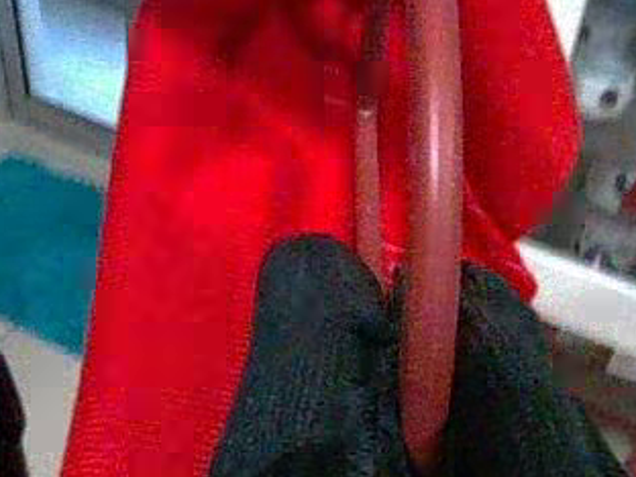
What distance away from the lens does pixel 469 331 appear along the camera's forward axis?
71mm

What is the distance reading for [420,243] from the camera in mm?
68

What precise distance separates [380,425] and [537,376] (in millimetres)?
14

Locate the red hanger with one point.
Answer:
(433,202)

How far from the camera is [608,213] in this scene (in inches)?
26.75

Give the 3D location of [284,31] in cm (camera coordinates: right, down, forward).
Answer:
(-0.6, -3.6, 14.5)

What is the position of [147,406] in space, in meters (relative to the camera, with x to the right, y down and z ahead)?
(-0.023, 0.022, 0.112)

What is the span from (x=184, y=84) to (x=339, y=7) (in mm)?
30

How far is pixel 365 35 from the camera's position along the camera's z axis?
0.450 feet

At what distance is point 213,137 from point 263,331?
0.240ft

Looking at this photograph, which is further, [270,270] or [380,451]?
[270,270]

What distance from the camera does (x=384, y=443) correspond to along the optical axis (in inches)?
2.47

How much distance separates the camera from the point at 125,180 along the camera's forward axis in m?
0.138

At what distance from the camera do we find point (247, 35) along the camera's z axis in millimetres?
145

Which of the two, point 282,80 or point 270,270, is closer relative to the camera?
point 270,270

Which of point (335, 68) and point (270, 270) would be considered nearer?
point (270, 270)

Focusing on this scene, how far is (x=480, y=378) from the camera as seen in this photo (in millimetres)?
67
